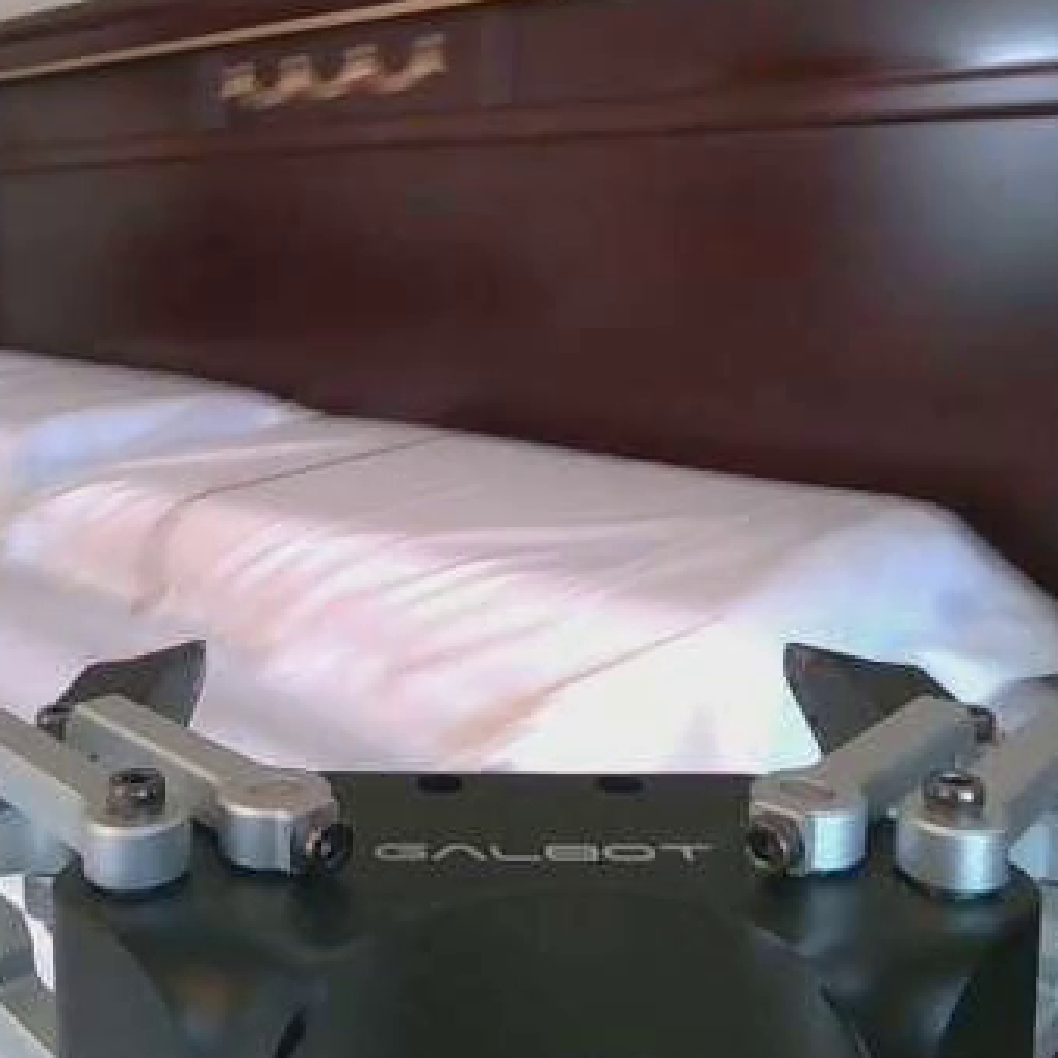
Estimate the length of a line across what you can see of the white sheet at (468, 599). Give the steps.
Real size ≈ 76.3 cm
Opposite edges: (7, 534), (1029, 680)
Size in the image = √((1029 − 7)² + (680 − 534)²) = 1032 px
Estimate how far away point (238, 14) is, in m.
1.466
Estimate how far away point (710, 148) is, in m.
1.061
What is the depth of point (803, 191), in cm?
100.6
